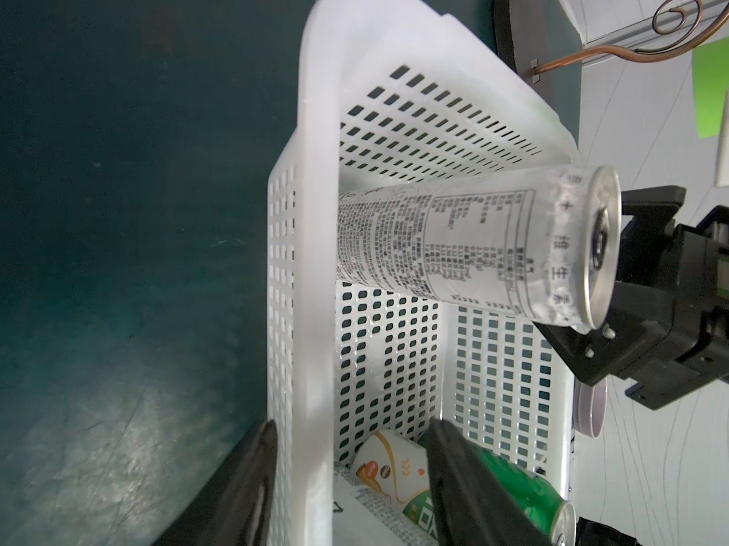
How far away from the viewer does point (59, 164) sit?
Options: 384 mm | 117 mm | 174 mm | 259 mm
117 mm
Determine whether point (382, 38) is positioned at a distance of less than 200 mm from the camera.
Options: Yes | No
Yes
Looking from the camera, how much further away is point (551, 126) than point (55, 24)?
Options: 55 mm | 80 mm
80 mm
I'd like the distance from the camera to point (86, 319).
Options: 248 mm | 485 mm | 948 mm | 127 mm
127 mm
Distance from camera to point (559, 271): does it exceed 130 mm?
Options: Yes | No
No
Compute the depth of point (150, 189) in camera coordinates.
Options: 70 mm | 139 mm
139 mm
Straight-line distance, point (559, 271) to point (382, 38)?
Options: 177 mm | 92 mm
92 mm
